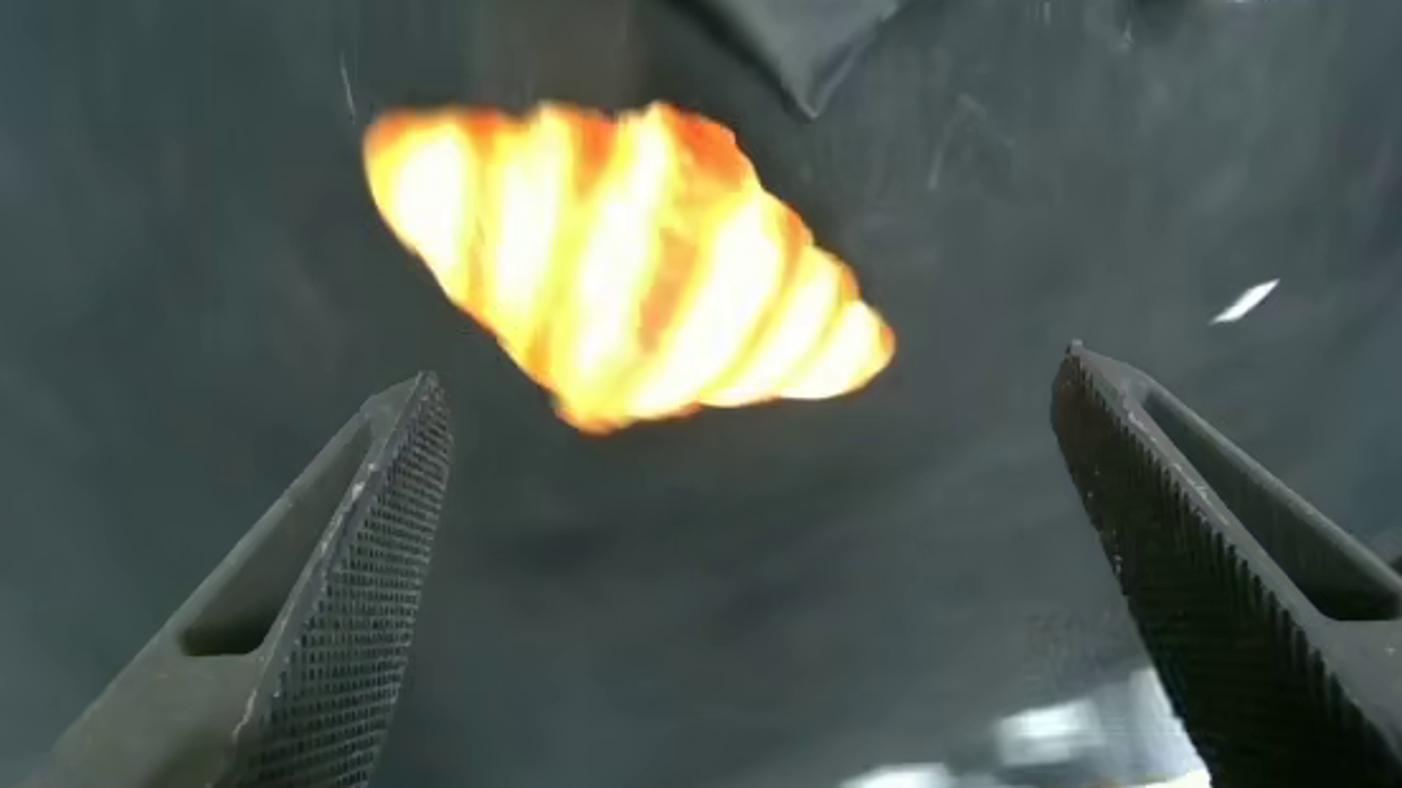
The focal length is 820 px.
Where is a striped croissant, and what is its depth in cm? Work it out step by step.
Position in the image: (624, 252)
Edge pixels: (506, 352), (740, 150)
Size in pixels = sqrt((740 - 506)^2 + (352 - 150)^2) = 309 px
Physical size: about 7.8 cm
Distance = focal length * physical size / size in pixels = 820 * 7.8 / 309 = 20.7 cm
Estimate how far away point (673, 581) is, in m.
0.285
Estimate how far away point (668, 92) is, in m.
0.221
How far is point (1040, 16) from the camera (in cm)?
25.5
